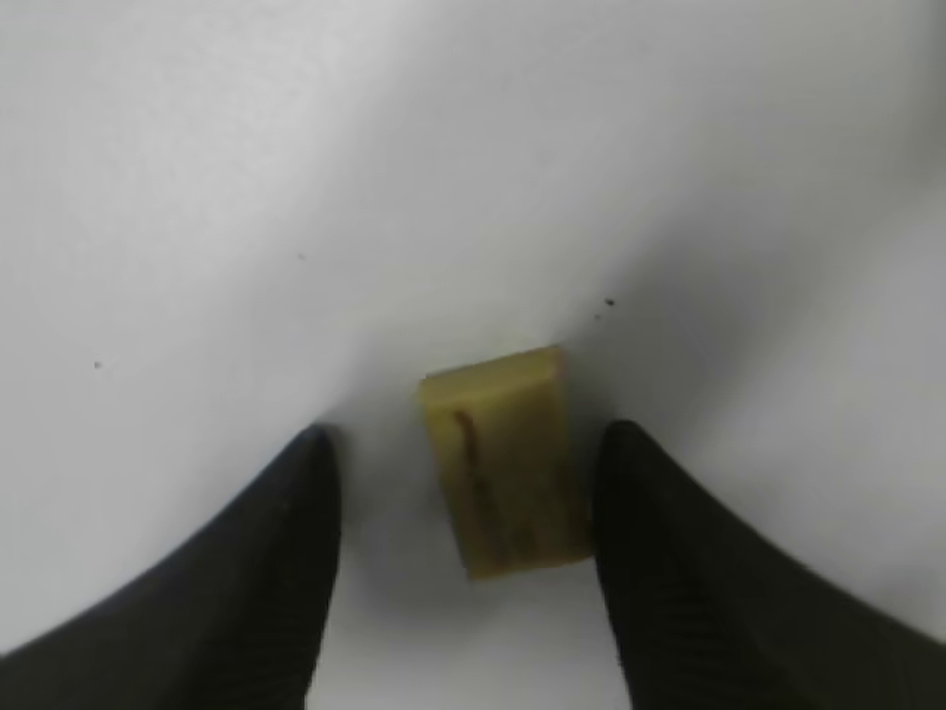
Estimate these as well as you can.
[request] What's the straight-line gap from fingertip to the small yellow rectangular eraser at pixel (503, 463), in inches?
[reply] 0.6 inches.
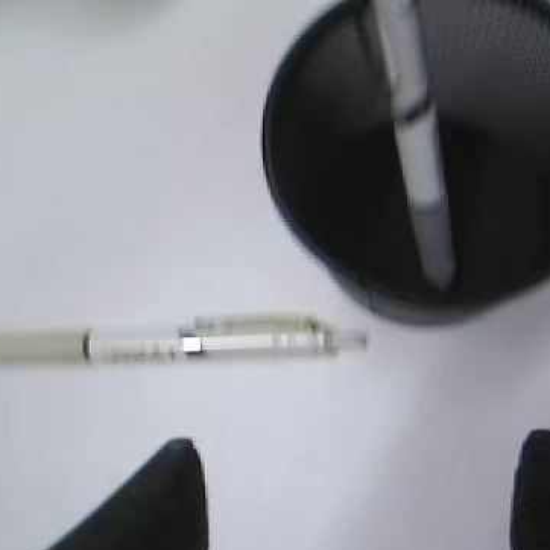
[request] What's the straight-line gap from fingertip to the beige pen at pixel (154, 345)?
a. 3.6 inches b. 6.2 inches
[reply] b
